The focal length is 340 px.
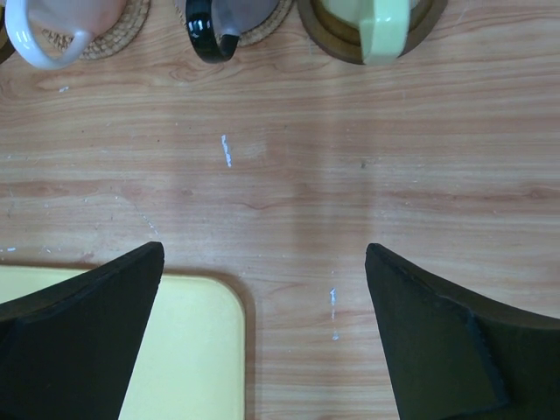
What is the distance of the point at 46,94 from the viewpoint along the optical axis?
294 millimetres

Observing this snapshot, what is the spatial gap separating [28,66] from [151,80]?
0.117 m

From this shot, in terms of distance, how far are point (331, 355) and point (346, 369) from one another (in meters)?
0.016

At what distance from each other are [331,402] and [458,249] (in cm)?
15.6

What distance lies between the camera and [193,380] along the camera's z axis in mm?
282

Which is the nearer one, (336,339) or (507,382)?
(507,382)

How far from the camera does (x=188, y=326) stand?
28.0 centimetres

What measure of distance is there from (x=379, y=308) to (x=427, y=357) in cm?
4.1

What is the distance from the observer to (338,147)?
261mm

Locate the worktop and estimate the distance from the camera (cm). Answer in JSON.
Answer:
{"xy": [289, 175], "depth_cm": 26.7}

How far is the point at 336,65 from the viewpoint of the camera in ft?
0.848

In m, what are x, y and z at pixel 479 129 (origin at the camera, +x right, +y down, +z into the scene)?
(0.147, -0.057, 0.246)

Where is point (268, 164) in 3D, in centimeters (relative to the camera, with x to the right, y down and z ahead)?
(-0.7, -3.4, 26.9)

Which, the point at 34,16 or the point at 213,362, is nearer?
the point at 34,16

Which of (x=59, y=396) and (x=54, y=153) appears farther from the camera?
(x=54, y=153)

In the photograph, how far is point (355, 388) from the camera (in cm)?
26.6

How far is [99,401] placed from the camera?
98 mm

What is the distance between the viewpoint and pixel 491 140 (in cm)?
24.5
